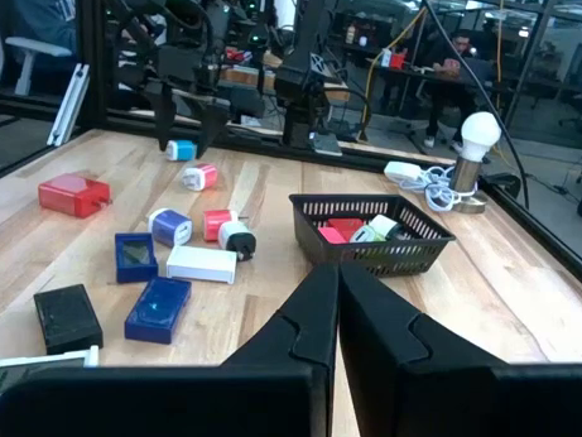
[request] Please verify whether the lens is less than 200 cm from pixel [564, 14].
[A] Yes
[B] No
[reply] B
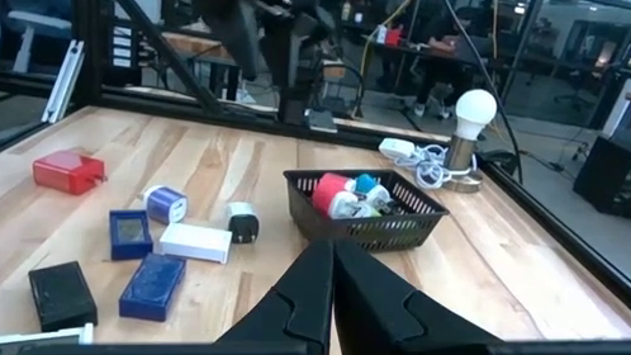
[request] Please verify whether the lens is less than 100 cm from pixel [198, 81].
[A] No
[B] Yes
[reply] B
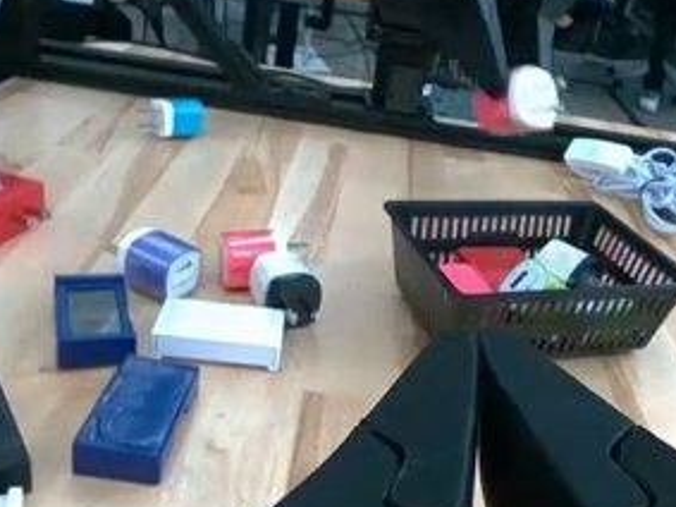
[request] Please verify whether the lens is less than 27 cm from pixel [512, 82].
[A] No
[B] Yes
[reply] A
